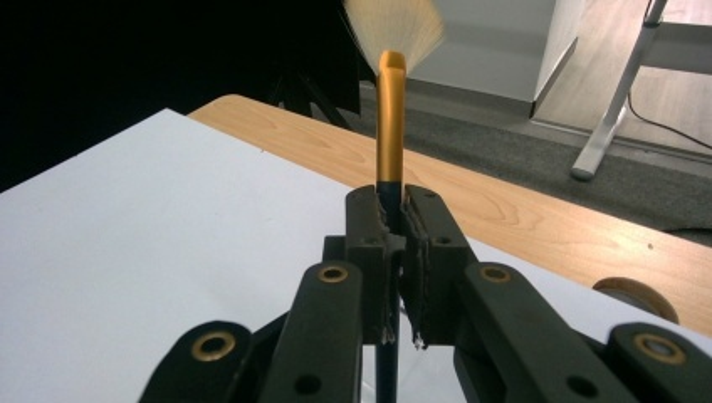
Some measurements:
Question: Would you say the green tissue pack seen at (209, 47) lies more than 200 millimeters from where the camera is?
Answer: I can't tell, because I don't see any green tissue pack.

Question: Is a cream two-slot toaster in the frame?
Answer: no

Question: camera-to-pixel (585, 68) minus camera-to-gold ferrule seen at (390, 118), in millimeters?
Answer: 1714 millimeters

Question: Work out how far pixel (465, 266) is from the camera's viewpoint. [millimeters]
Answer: 77 millimeters

